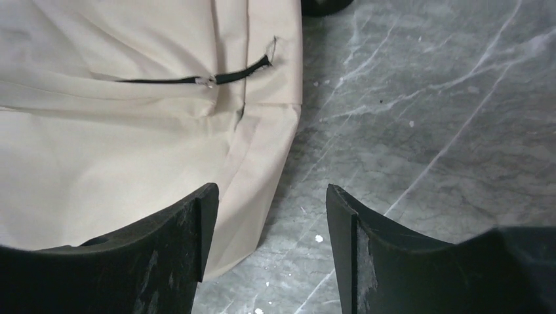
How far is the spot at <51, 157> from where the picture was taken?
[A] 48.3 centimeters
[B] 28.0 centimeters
[B] 28.0 centimeters

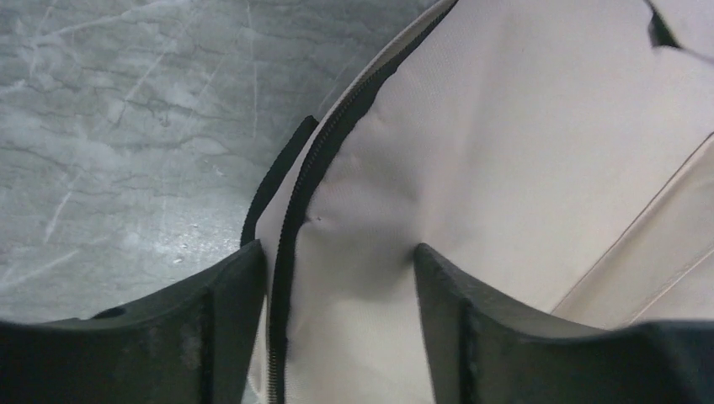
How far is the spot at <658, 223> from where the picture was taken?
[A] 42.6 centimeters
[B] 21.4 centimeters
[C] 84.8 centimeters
[B] 21.4 centimeters

